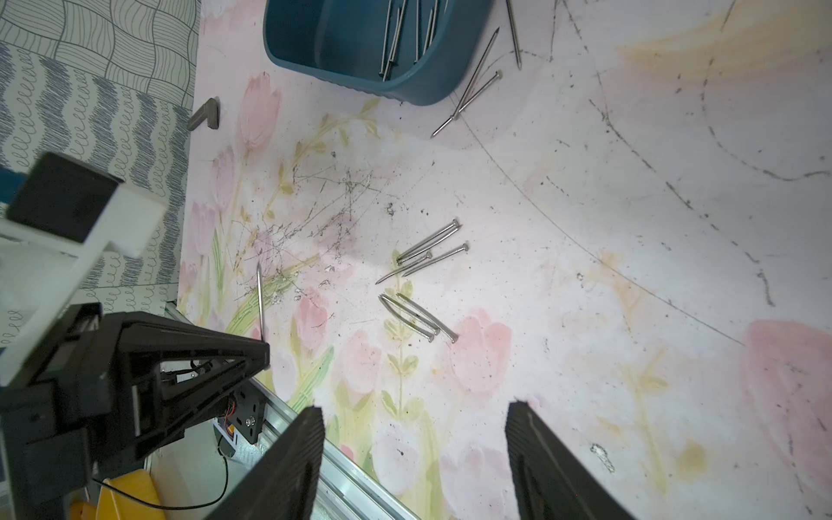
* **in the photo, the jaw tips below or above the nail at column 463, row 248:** below
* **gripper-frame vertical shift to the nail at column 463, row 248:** down: 0.8 in
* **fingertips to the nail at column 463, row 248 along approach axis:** 6.6 in
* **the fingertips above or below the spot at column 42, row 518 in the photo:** above
